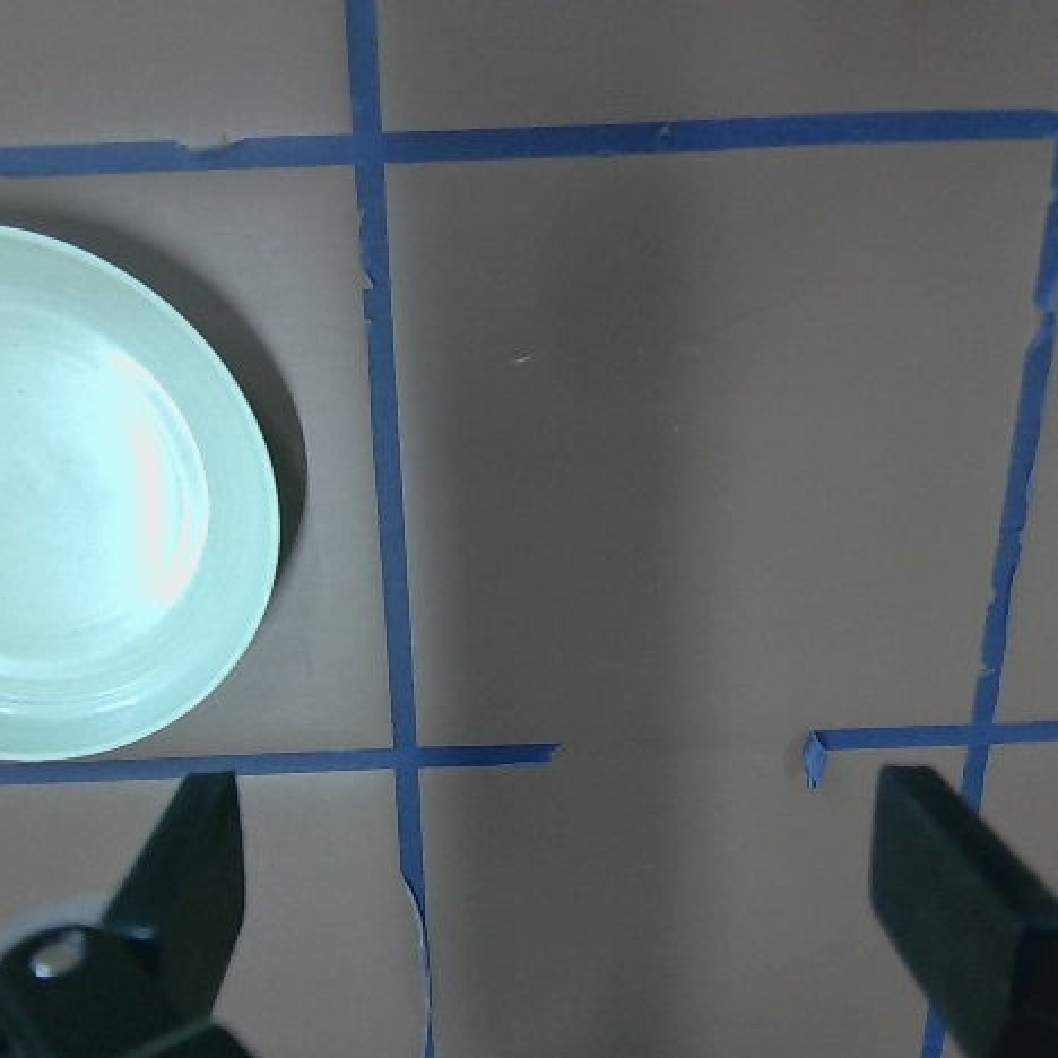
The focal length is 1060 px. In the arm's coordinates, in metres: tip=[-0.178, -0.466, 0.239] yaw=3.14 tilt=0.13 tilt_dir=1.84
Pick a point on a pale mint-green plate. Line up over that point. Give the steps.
Pale mint-green plate: at (12, 521)
Where the gripper would land: (500, 430)
Gap right in the image ≈ -0.183 m
Gap up in the image ≈ -0.029 m
Image right, in the arm's axes = (cos(yaw), sin(yaw)) = (cos(3.14), sin(3.14)) = (-1.000, 0.002)
Image up, in the arm's axes = (-sin(yaw), cos(yaw)) = (-0.002, -1.000)
Move = gap right × image right + gap up × image up = -0.183 × (-1.000, 0.002) + (-0.029) × (-0.002, -1.000) = (0.183, 0.029) m
Goal = tip + move = (-0.178, -0.466) + (0.183, 0.029) = (0.005, -0.437) m
Length of the move = √(0.183² + 0.029²) = 0.185 m
Lined up before the move (within 0.02 m)? 0.185 ≥ 0.02, so no
